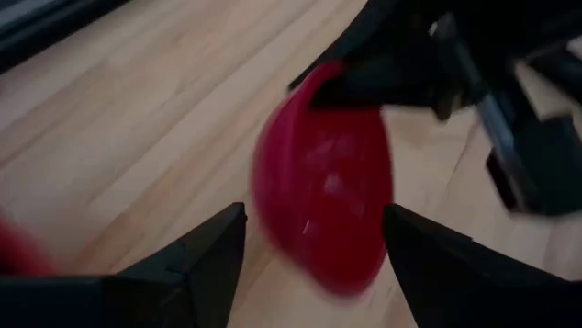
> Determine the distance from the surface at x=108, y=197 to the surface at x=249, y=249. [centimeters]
About 12.1 centimeters.
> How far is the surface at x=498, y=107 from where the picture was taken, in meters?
About 0.117 meters.
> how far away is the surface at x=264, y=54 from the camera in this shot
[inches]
About 13.3 inches.
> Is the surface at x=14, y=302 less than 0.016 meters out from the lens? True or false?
False.
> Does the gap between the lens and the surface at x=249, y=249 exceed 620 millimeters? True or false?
False.
